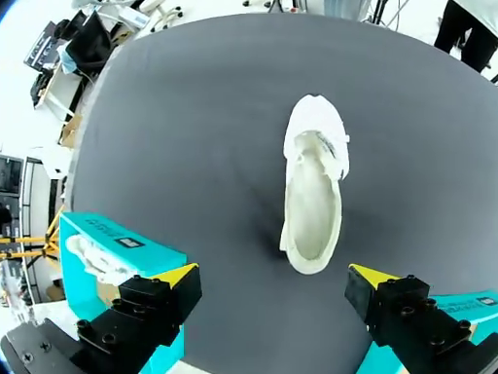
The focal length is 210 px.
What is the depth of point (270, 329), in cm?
34.1
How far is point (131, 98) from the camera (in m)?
0.452
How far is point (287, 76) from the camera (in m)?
0.386
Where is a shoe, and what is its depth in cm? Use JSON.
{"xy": [313, 190], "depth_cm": 26.6}
